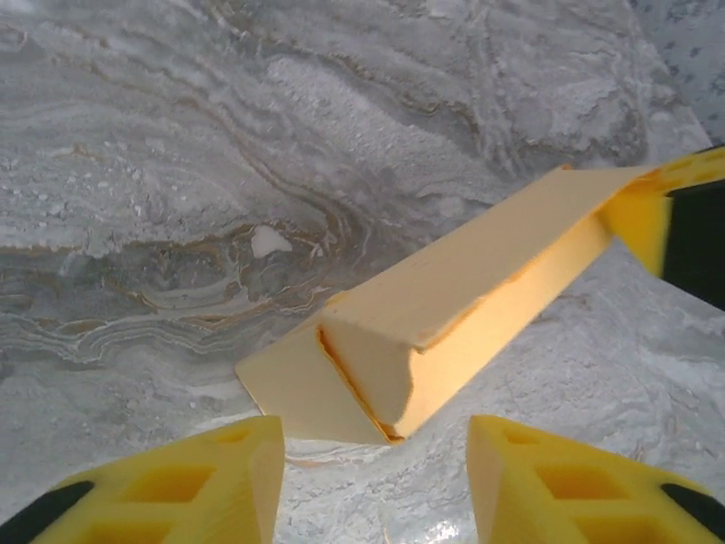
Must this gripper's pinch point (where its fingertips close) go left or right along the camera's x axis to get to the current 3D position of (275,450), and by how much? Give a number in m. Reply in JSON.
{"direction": "left", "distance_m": 0.020}

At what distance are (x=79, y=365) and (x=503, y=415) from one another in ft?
0.736

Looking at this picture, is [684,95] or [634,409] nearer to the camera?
[634,409]

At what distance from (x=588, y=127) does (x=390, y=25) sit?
8.58 inches

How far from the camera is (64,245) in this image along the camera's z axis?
195 mm

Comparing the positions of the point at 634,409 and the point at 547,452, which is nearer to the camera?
the point at 547,452

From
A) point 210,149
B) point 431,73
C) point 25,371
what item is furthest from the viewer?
point 431,73

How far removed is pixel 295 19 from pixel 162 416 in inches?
10.37

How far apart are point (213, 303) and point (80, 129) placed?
0.350 feet

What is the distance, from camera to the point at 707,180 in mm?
155

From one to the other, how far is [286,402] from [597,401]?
9.39 inches

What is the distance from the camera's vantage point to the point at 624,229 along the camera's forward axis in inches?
7.29

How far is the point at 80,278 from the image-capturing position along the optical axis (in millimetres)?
193

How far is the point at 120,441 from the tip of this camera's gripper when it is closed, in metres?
0.139

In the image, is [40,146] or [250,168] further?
[250,168]

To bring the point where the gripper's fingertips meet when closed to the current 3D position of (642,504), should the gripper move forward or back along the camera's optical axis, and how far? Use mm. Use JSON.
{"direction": "back", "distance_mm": 35}

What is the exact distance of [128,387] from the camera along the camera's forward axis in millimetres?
188

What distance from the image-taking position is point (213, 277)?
219 millimetres

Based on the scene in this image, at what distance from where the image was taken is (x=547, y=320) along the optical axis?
12.28 inches

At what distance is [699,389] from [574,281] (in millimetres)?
148

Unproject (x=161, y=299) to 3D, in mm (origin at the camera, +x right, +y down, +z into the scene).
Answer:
(-96, 13, 205)

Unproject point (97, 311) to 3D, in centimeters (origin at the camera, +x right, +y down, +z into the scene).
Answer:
(-11.8, 1.7, 19.2)

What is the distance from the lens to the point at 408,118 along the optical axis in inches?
12.56

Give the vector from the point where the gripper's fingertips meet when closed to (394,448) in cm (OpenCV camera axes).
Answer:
(1.3, 5.6, 13.8)

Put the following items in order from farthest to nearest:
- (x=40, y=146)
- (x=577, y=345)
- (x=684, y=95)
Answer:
(x=684, y=95) > (x=577, y=345) > (x=40, y=146)

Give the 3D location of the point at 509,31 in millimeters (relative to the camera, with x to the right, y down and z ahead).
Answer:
(135, -231, 421)

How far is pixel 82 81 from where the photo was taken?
223 mm
